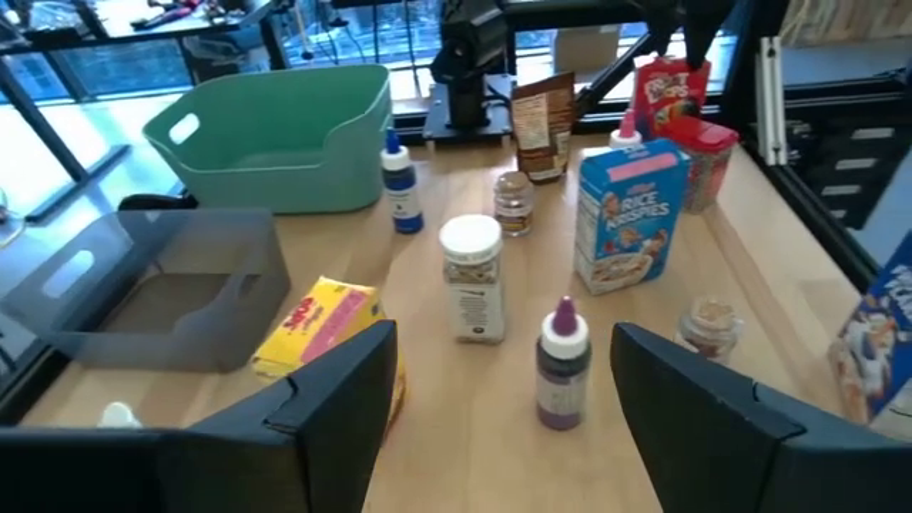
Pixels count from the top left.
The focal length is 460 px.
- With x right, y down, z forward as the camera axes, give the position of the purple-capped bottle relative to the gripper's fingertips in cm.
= (5.3, 3.4, 16.7)
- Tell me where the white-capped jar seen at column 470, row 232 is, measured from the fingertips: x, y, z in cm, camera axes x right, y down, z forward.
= (-0.2, -4.0, 23.1)
